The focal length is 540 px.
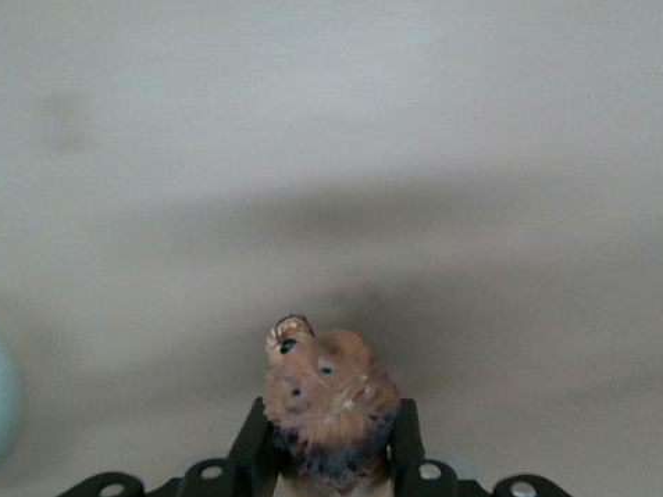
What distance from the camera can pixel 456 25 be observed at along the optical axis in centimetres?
25.9

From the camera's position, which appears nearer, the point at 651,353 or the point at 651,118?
the point at 651,118

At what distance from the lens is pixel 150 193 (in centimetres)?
28.0

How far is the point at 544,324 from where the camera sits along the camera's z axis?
29.2 centimetres

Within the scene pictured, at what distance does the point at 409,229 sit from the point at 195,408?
0.153 m

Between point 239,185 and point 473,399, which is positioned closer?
point 239,185

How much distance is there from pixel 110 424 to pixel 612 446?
0.286 m

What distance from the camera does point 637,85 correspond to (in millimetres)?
264

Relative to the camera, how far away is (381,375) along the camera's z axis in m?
0.139

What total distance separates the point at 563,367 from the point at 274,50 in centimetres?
23.1

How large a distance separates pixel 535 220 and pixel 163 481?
0.252m

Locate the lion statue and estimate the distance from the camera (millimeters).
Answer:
(330,406), 128 millimeters

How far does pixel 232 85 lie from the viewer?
10.53 inches

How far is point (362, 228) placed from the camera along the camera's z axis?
282mm

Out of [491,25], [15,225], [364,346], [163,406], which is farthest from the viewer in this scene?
[163,406]

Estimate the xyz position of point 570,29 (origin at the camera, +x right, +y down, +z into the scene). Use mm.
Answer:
(120, -110, 259)

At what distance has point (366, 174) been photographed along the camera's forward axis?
10.87 inches

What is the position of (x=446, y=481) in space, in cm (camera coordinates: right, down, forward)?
(2.5, 5.0, 11.5)
